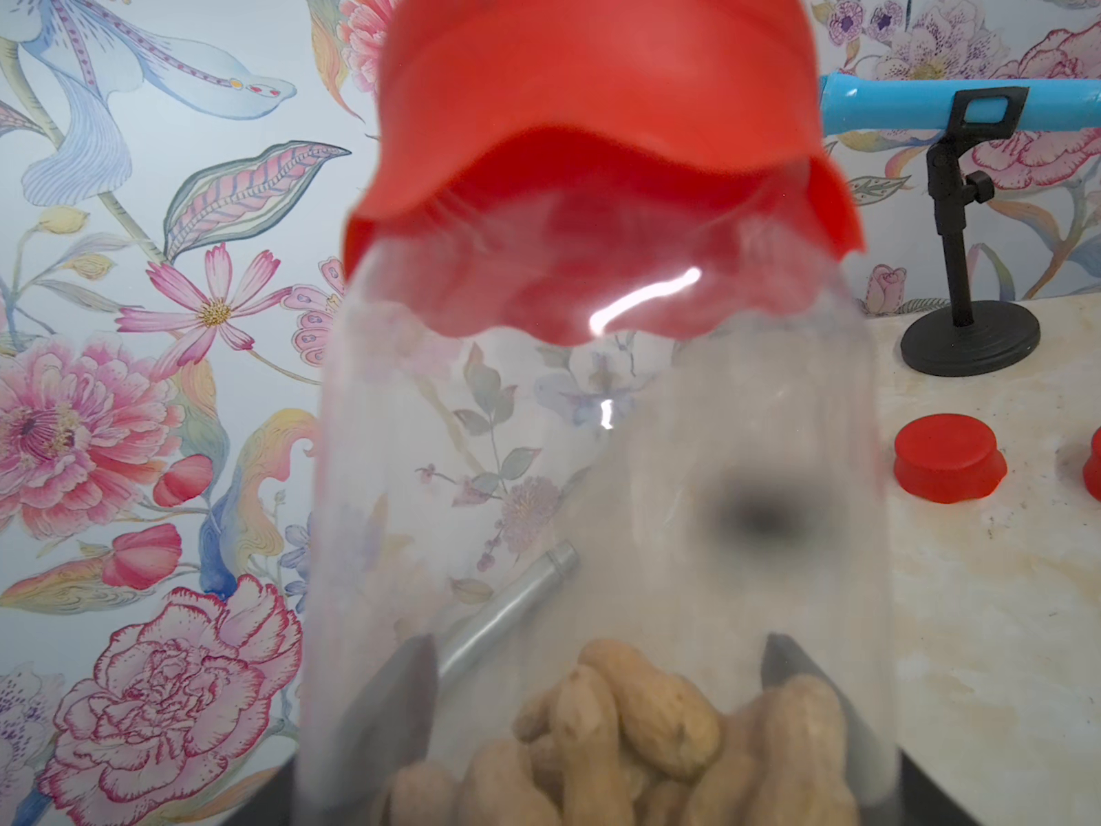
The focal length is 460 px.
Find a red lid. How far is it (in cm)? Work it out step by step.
Position in the image: (949, 466)
Opposite edges: (941, 413), (955, 501)
Span in pixels = sqrt((955 - 941)**2 + (501 - 413)**2) = 89 px
Actual span ~ 6.9 cm
Distance = focal length * actual span / span in pixels = 460 * 6.9 / 89 = 35.7 cm
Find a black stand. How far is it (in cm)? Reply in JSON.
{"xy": [973, 339], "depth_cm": 45.8}
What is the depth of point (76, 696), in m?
0.306
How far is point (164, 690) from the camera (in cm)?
33.5
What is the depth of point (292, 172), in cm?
39.4
